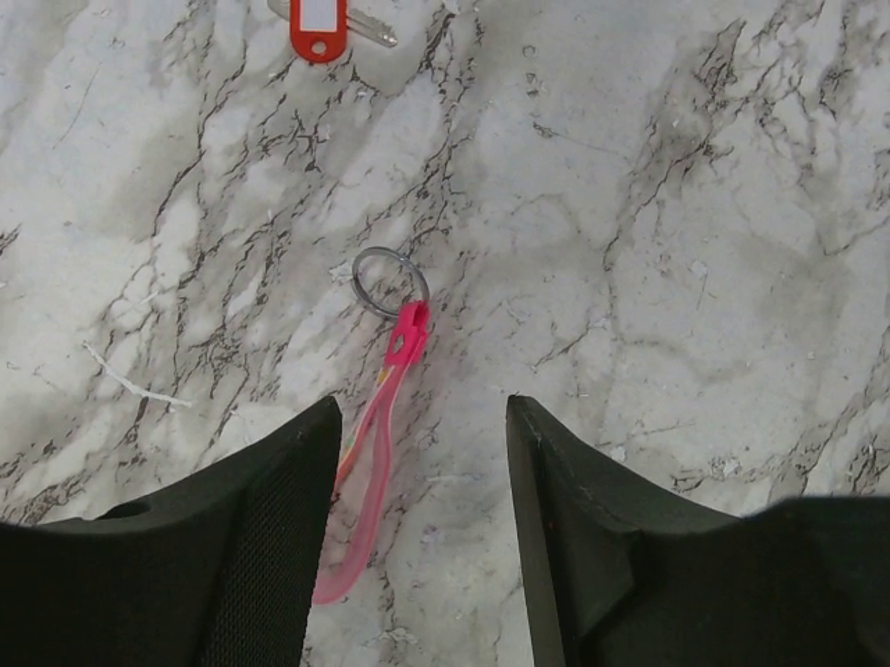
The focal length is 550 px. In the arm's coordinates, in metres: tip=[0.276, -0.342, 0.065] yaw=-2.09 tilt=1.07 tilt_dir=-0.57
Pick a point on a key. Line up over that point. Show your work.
Key: pixel (363, 24)
Where the gripper would land: (414, 417)
Offset right in the image ~ -0.023 m
Offset up in the image ~ 0.156 m
Image right, in the arm's axes = (cos(yaw), sin(yaw)) = (cos(-2.09), sin(-2.09)) = (-0.496, -0.868)
Image up, in the arm's axes = (-sin(yaw), cos(yaw)) = (0.868, -0.496)
Move = offset right * image right + offset up * image up = -0.023 * (-0.496, -0.868) + 0.156 * (0.868, -0.496) = (0.147, -0.057) m
Target = tip + move = (0.276, -0.342) + (0.147, -0.057) = (0.423, -0.399) m
Distance to move = sqrt(0.147**2 + (-0.057)**2) = 0.158 m
Already lined up (within 0.02 m)? 0.158 >= 0.02, so no
